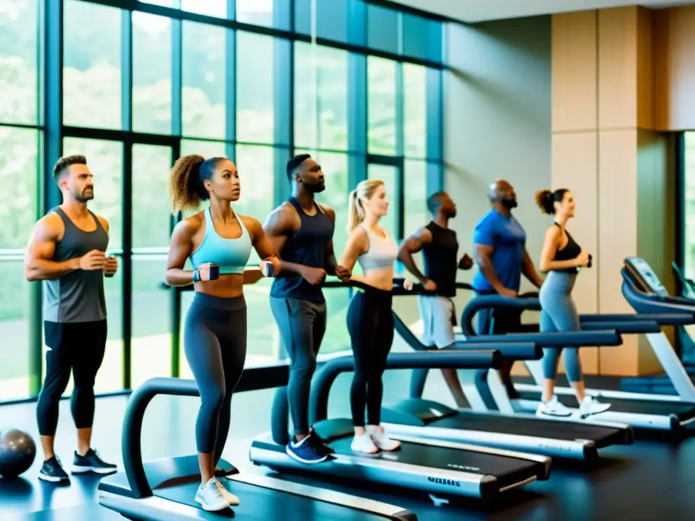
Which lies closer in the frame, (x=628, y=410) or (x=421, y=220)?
(x=628, y=410)

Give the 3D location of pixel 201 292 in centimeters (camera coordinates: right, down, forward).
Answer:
(-61, 13, 405)

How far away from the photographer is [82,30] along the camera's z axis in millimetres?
8055

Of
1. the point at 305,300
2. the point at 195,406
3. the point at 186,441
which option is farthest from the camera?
the point at 195,406

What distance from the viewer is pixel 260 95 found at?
9.51 meters

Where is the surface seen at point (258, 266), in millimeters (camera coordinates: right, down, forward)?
(-388, 28, 4234)

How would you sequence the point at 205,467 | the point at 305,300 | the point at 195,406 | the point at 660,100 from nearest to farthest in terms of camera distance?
the point at 205,467, the point at 305,300, the point at 195,406, the point at 660,100

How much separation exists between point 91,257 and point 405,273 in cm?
612

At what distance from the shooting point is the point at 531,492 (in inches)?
196

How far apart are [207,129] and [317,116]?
58.0 inches

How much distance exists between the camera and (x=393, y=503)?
481 centimetres

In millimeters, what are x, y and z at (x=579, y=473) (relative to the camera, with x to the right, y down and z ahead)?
(1293, 1184, 5422)

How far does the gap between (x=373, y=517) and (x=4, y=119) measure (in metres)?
5.08

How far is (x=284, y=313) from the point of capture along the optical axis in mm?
5039

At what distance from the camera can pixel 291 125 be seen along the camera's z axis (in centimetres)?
973

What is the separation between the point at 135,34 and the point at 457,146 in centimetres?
405

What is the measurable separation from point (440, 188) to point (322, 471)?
637 centimetres

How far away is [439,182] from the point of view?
435 inches

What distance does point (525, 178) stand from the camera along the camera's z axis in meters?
10.3

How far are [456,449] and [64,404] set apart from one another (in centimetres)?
368

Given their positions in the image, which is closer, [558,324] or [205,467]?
[205,467]

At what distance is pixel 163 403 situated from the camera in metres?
7.73

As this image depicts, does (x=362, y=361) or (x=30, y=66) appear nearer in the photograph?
(x=362, y=361)
